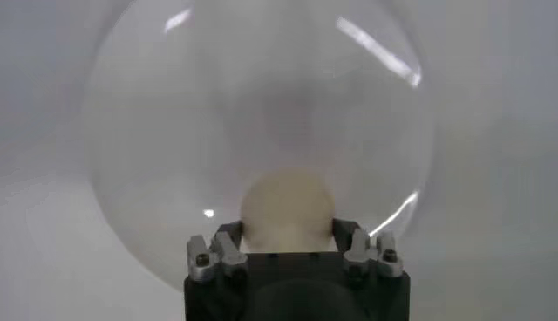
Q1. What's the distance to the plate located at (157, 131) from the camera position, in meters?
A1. 0.263 m or so.

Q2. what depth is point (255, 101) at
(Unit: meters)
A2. 0.273 m.

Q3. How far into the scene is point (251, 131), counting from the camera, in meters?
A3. I'd say 0.273 m.

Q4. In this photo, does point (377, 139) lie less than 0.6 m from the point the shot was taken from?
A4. yes

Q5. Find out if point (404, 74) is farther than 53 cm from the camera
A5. no

